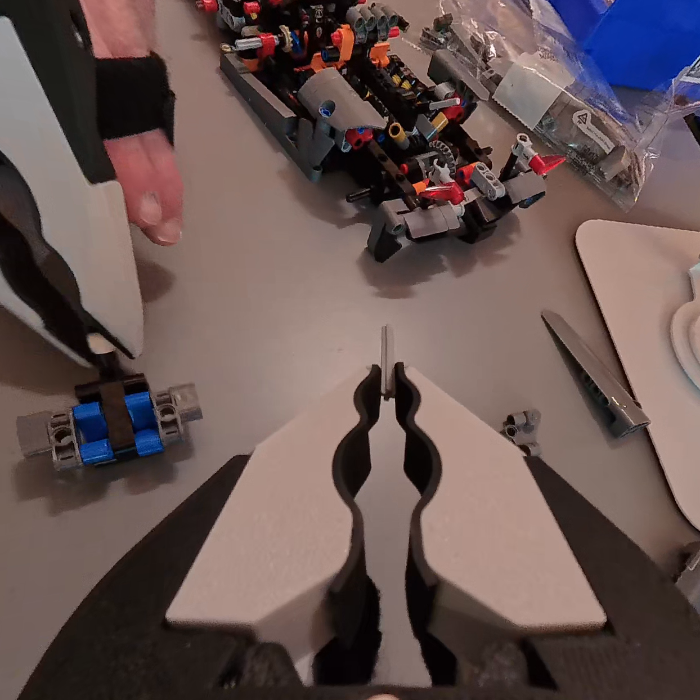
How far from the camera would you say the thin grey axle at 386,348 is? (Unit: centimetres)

19.1 centimeters.

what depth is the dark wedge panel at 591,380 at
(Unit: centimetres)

24.4 centimeters.

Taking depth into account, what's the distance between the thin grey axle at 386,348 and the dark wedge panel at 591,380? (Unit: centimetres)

13.3 centimeters.

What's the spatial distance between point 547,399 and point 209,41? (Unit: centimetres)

30.8 centimeters.

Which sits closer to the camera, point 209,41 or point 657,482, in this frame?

Point 657,482.

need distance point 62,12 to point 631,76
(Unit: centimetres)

47.1 centimeters.

